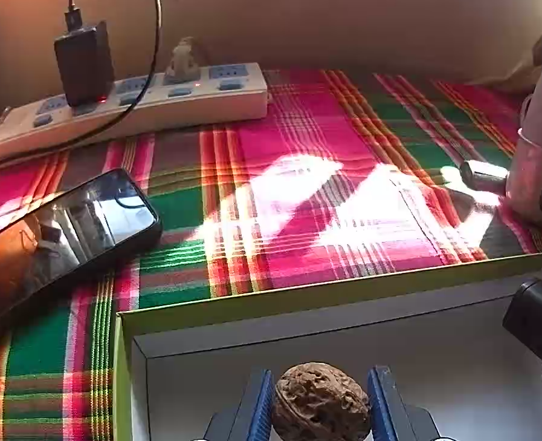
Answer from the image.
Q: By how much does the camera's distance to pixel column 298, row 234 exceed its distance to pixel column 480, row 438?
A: 8.6 cm.
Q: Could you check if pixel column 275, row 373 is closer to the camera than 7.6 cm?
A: No.
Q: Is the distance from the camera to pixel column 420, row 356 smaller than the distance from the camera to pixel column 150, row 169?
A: Yes.
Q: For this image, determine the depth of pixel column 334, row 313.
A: 14.7 cm.
